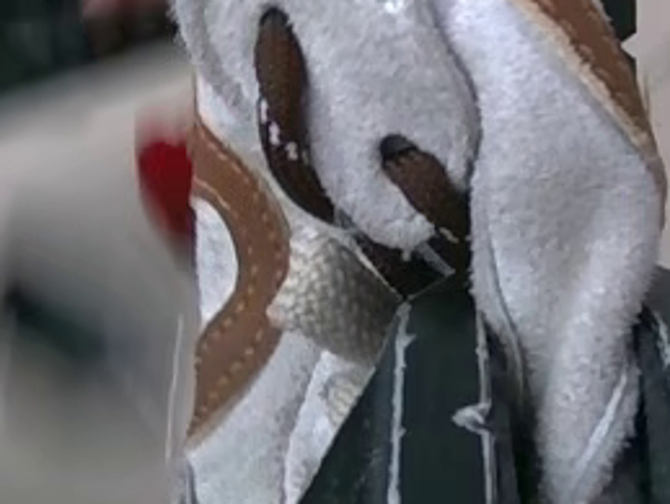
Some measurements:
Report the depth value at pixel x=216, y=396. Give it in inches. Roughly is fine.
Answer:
Depth: 4 in.
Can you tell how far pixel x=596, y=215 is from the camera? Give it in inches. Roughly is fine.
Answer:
3 in.
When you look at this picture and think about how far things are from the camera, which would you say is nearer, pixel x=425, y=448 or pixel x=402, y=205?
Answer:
Pixel x=425, y=448, by the look of it.
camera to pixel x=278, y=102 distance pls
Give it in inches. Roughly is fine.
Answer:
The camera is 4 in from pixel x=278, y=102.
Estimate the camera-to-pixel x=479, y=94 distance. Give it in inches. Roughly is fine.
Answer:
That's 3 in.
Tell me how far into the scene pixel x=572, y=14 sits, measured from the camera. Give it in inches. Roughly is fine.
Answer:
Around 3 in.
